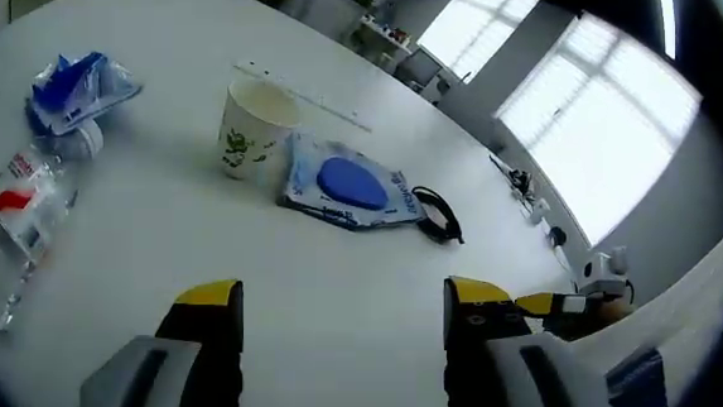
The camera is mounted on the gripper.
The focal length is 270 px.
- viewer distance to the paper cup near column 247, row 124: 20.5 centimeters.
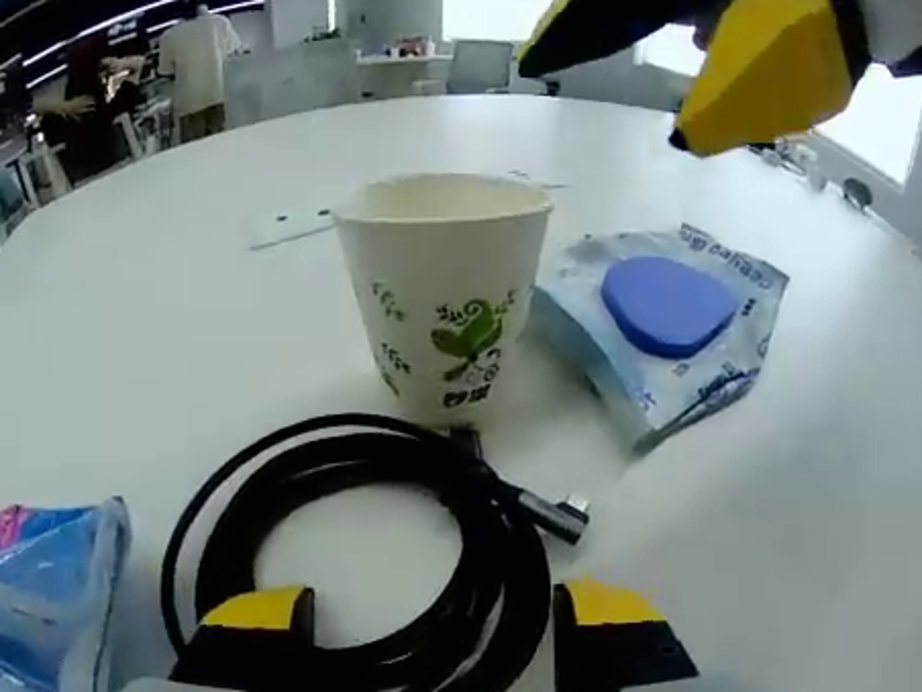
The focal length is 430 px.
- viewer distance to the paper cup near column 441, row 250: 10.9 centimeters.
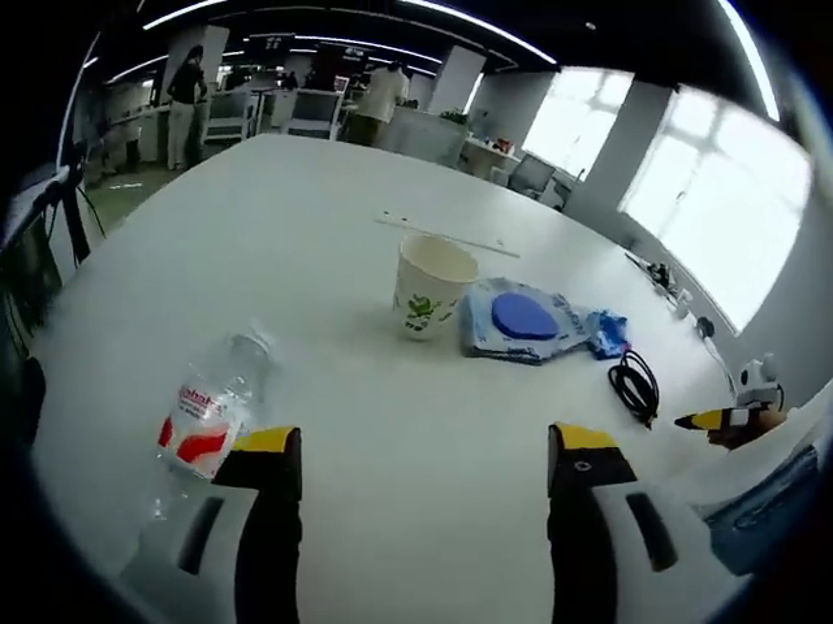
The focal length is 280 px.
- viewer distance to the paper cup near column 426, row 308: 23.4 centimeters.
